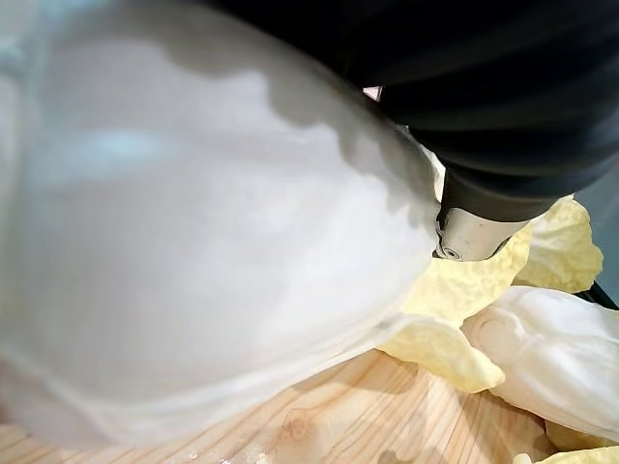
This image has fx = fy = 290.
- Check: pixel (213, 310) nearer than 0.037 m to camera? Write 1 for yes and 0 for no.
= 0
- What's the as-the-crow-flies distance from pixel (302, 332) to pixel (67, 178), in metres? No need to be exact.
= 0.07
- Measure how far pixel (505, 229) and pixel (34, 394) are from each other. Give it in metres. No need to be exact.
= 0.16
